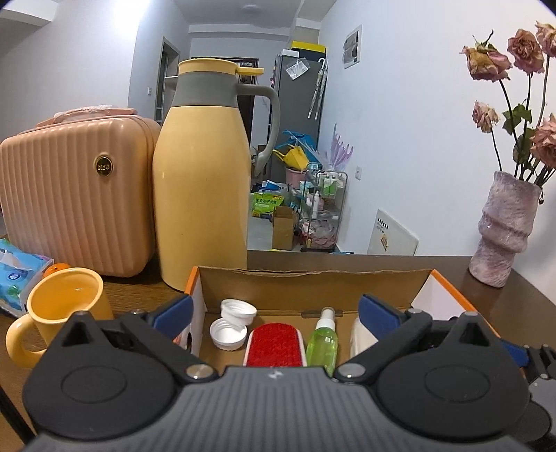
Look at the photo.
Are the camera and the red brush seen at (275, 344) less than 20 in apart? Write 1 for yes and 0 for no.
1

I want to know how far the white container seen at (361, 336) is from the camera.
About 9.9 in

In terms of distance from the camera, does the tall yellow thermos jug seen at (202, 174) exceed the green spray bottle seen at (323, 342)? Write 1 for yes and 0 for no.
1

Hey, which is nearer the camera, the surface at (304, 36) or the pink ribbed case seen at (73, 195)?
The pink ribbed case seen at (73, 195)

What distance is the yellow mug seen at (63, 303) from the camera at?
About 8.6 in

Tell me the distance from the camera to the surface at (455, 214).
About 32.6 in

